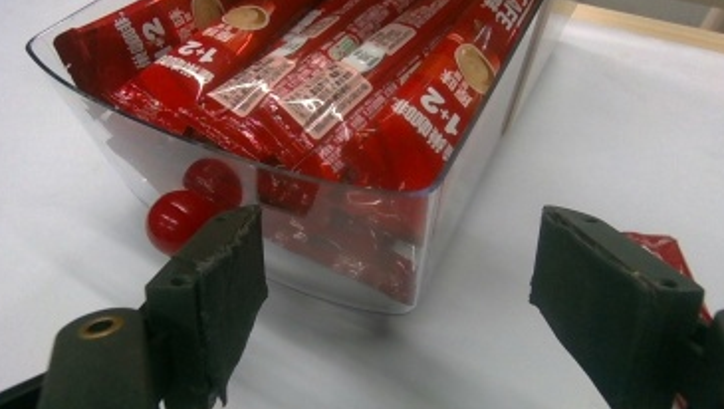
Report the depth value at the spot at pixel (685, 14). 1.577 m
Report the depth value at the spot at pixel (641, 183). 0.193 m
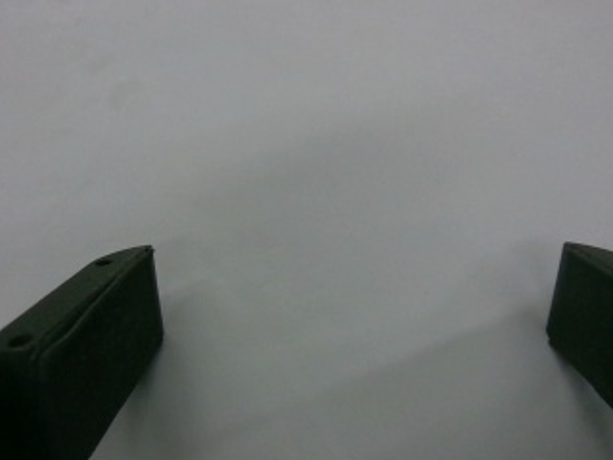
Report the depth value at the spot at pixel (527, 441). 0.092 m
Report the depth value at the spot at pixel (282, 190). 0.123 m
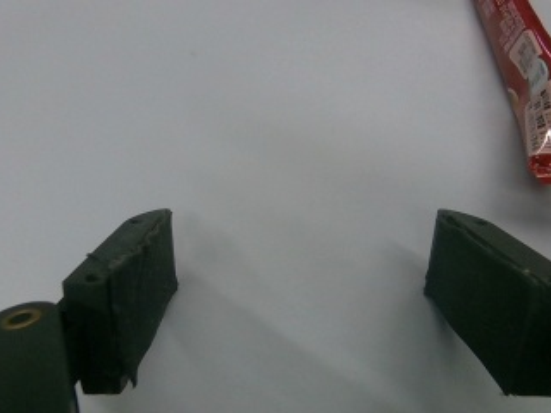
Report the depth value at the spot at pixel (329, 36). 0.164 m
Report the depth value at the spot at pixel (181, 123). 0.139 m
